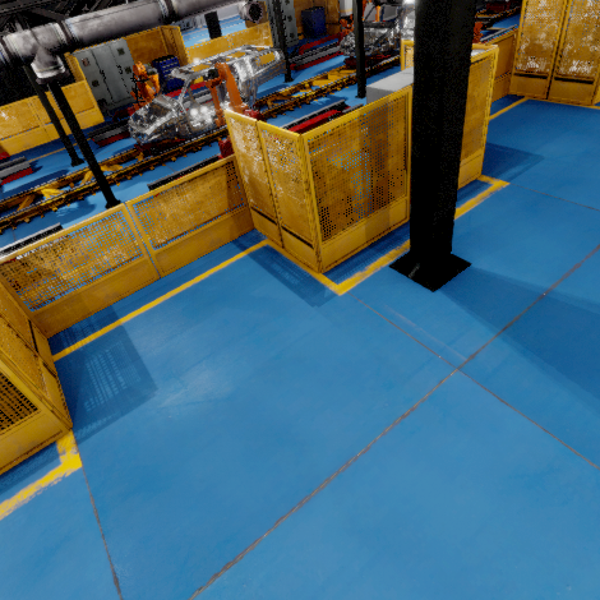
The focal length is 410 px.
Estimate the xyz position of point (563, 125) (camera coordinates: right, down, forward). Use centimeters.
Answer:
(567, -379, 881)

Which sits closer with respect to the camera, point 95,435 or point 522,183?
point 95,435

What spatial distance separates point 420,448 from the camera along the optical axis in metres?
4.30

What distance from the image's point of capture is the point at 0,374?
452 cm

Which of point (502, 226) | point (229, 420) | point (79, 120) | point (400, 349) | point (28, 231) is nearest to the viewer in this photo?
point (229, 420)

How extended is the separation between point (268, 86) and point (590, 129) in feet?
34.3

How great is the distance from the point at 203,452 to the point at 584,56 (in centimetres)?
1103

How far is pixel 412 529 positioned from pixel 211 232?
17.6 ft

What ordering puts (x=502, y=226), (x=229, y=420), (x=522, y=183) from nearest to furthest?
(x=229, y=420) → (x=502, y=226) → (x=522, y=183)

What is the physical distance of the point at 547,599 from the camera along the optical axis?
11.0ft

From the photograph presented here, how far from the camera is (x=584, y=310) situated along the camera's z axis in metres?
5.23

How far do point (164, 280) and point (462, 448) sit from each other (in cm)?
515

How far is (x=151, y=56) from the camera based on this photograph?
16288mm

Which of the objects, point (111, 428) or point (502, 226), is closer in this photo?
point (111, 428)

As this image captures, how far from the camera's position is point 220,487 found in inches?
169

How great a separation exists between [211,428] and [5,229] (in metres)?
8.19

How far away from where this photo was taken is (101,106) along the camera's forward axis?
611 inches

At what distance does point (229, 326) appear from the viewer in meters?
5.94

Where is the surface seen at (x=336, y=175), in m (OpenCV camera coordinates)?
(0.50, -1.76, 5.64)

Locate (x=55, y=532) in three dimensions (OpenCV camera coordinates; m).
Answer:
(-2.48, 2.33, 4.20)

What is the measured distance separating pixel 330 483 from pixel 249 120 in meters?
4.74

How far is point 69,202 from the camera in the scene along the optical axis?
991cm

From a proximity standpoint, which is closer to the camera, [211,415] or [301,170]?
[211,415]
